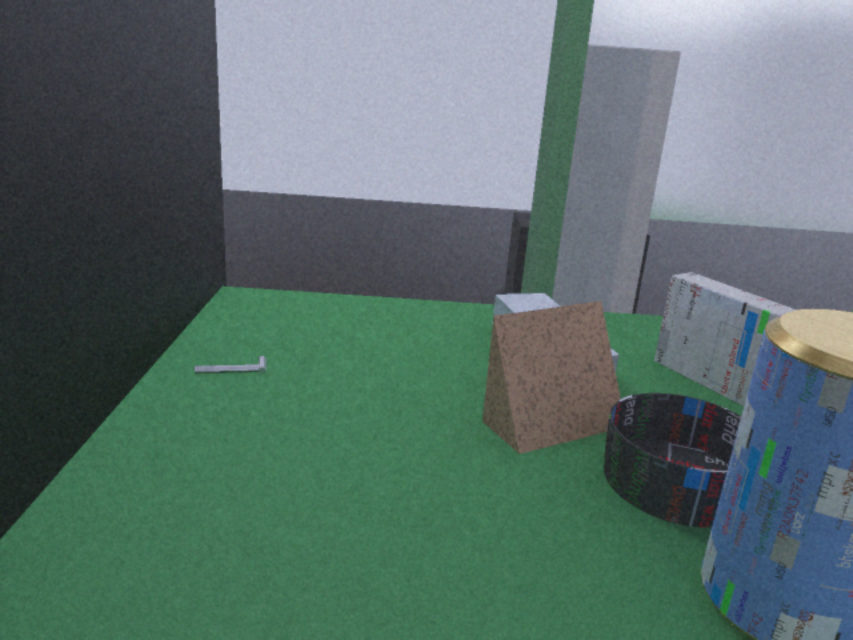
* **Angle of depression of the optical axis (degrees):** 21
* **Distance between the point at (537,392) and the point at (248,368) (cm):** 19.0
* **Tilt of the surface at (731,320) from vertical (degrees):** 0
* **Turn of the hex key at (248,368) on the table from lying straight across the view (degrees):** 11
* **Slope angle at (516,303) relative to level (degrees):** 1
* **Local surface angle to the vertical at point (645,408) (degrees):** 2
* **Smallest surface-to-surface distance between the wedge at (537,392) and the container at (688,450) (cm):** 1.8
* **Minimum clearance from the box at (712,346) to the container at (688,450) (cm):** 7.8
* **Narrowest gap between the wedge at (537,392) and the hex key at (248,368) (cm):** 14.8
